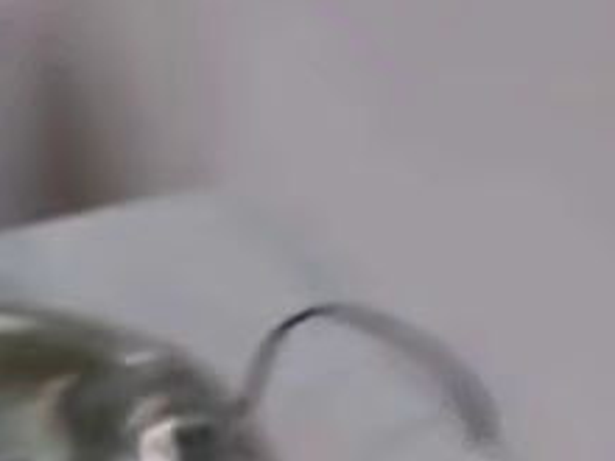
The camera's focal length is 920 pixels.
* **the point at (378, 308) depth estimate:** 74.3 cm.
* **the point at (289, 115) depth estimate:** 77.7 cm.
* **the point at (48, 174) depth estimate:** 132.5 cm.
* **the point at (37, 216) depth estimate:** 141.5 cm.
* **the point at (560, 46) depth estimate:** 50.5 cm.
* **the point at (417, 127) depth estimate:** 64.3 cm.
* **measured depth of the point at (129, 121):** 104.9 cm.
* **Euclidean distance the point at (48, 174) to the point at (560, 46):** 95.4 cm.
